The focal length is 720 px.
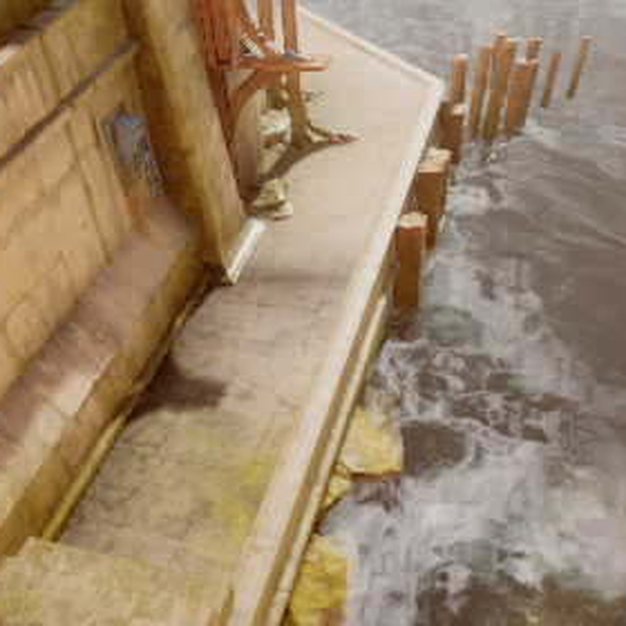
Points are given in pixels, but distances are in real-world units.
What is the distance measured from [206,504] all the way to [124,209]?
388cm

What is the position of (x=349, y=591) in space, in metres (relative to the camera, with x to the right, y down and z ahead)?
(0.43, 3.25, 7.92)

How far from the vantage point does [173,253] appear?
31.9ft

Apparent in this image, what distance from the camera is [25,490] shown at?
6.71m

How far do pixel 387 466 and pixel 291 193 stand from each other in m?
5.06

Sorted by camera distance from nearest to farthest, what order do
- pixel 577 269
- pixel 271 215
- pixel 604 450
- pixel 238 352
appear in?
pixel 238 352 < pixel 604 450 < pixel 271 215 < pixel 577 269

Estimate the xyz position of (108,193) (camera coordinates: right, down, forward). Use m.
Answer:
(-2.43, -1.33, 8.72)

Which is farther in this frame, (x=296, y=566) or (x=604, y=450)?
(x=604, y=450)

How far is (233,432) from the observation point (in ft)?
26.9

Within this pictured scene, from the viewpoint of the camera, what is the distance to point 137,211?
944cm

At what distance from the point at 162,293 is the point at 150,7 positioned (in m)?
3.15

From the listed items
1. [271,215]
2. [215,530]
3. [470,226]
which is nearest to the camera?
[215,530]

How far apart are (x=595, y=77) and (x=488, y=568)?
50.7 feet

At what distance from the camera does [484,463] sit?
10.7 m

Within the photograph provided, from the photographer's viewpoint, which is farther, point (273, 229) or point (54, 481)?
point (273, 229)

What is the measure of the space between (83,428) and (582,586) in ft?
20.2

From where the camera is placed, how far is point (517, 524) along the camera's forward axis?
981cm

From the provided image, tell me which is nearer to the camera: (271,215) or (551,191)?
(271,215)

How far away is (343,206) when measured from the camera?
39.1ft

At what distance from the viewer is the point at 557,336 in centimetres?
1288

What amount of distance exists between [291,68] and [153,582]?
22.2ft

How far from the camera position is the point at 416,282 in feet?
39.3

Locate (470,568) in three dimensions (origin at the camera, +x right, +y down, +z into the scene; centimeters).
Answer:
(211, 345, 927)
